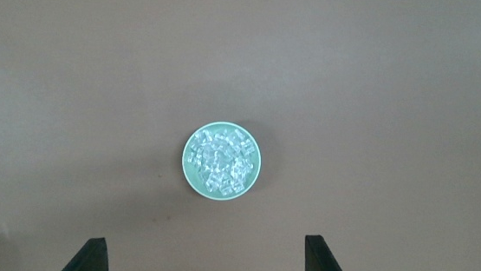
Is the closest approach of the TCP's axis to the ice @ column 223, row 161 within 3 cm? no
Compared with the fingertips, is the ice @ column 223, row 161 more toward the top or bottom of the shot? The ice @ column 223, row 161 is nearer the top of the shot than the fingertips.
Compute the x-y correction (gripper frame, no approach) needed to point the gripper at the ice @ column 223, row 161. It's 0.2 in right and 2.4 in down in the gripper's frame.
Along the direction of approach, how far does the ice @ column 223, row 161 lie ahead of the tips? Looks like 16.6 in.
